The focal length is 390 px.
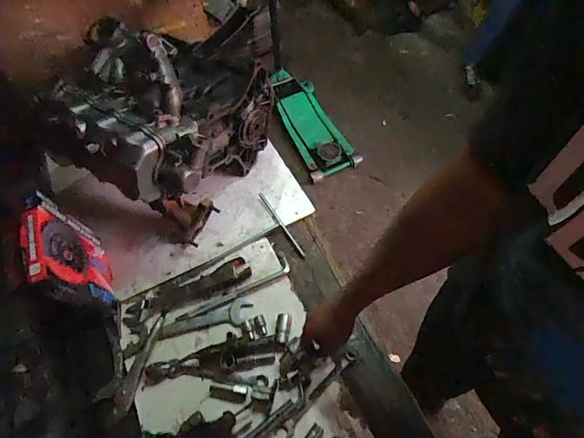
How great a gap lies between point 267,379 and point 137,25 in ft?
3.15

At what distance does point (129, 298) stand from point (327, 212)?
0.97 meters

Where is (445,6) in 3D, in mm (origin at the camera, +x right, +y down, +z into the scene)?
(892, -1231, 2249)

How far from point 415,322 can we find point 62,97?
767mm

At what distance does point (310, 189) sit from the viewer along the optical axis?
1.68 meters

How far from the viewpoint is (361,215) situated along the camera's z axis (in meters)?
1.64

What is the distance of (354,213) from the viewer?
1650mm

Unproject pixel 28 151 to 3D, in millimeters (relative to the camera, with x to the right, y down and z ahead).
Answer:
(-476, -122, 700)

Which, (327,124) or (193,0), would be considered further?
(327,124)

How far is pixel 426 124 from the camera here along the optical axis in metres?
1.96

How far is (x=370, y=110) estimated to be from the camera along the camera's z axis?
2039 mm

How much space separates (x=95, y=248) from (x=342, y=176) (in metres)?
1.13

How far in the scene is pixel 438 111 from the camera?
2085 millimetres

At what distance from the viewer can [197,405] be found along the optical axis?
2.294ft

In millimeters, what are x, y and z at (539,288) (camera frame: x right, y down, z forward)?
(186, 53, 292)

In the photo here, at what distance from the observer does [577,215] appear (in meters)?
0.24

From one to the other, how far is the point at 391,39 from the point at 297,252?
6.033 feet

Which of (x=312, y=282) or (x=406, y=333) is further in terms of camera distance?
(x=312, y=282)

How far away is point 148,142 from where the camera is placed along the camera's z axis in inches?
25.96

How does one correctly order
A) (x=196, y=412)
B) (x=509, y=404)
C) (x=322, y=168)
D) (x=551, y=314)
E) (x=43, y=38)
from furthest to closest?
1. (x=322, y=168)
2. (x=43, y=38)
3. (x=196, y=412)
4. (x=509, y=404)
5. (x=551, y=314)

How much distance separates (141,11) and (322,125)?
990 mm

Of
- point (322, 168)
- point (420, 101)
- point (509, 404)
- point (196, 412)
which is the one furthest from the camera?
point (420, 101)

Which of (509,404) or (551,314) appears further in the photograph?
(509,404)
